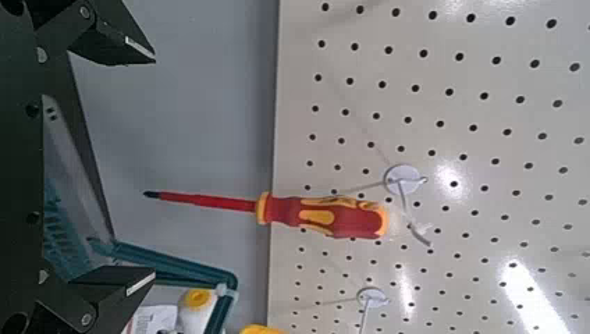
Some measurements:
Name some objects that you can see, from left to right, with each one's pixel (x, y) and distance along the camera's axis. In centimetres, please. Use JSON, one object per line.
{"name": "teal plastic basket", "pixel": [63, 247], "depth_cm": 24.9}
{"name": "yellow plastic object", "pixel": [195, 299], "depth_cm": 31.0}
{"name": "yellow plastic object", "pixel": [260, 205], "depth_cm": 23.3}
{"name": "red yellow screwdriver", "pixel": [331, 216], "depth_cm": 22.2}
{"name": "white plastic hook", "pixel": [369, 298], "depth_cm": 37.9}
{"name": "white plastic hook", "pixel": [404, 178], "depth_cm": 30.2}
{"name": "white pegboard", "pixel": [489, 100], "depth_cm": 25.9}

